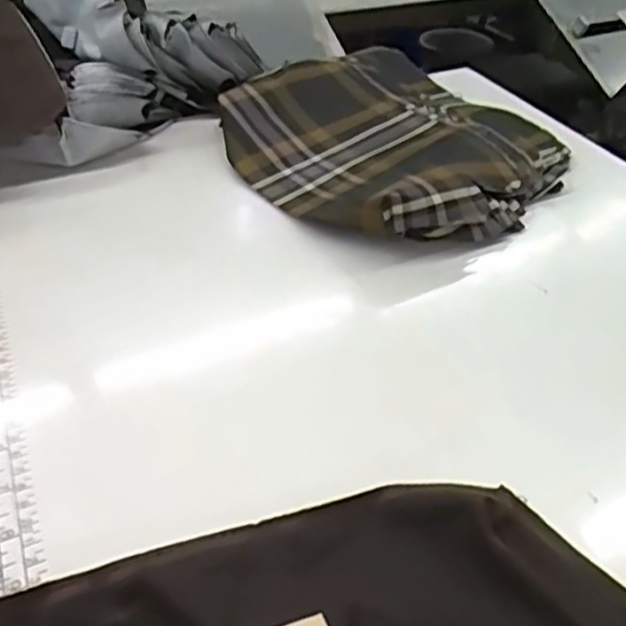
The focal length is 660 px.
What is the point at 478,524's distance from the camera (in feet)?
0.911

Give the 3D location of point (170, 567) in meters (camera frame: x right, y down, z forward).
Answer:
(-0.058, 0.103, 0.268)

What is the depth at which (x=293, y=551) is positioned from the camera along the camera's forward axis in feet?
0.909

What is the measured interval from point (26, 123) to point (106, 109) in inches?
2.46

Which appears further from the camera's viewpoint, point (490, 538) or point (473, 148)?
point (473, 148)

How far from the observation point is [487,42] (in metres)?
1.938

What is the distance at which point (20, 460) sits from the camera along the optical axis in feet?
1.042

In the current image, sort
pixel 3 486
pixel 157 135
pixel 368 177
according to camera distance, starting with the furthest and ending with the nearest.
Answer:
1. pixel 157 135
2. pixel 368 177
3. pixel 3 486

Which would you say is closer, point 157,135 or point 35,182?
point 35,182

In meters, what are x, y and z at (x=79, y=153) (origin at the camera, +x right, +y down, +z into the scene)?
(-0.181, -0.123, 0.511)

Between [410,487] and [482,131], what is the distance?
328 millimetres

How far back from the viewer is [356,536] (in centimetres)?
28.1

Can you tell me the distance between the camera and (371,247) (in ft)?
1.502

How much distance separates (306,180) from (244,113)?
0.292ft

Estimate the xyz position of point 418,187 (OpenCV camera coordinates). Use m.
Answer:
(0.068, -0.081, 0.424)

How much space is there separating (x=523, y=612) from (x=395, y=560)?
52mm

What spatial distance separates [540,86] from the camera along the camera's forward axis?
1.983 meters

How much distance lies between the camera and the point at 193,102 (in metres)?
0.589

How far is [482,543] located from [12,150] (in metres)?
0.438

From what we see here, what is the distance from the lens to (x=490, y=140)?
0.515 meters

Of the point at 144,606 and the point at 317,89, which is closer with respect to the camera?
the point at 144,606

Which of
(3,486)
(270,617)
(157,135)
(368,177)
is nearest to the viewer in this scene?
(270,617)
